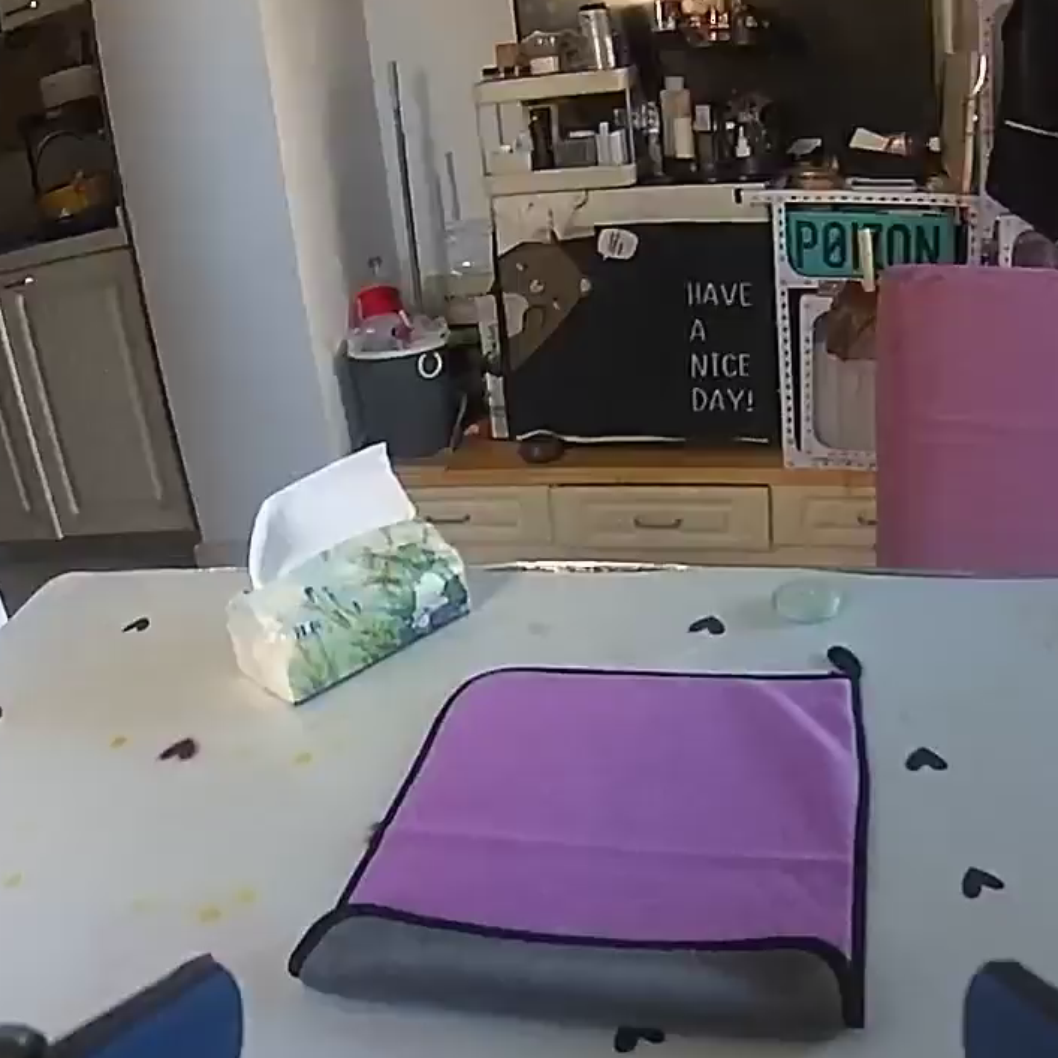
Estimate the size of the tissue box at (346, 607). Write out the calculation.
True size ≈ 18.9 cm
Opposite edges: (238, 665), (454, 550)
Size in pixels = √((454 - 238)² + (665 - 550)²) = 245 px
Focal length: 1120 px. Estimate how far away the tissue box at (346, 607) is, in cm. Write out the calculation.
Depth = focal length · true size / size in pixels = 1120 · 18.9 / 245 = 86.4 cm
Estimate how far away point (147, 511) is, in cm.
270.1
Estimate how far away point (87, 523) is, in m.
2.761
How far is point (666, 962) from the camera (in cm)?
55.5
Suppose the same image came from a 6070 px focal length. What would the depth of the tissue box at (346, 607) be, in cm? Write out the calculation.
Depth = focal length · true size / size in pixels = 6070 · 18.9 / 245 = 468.3 cm
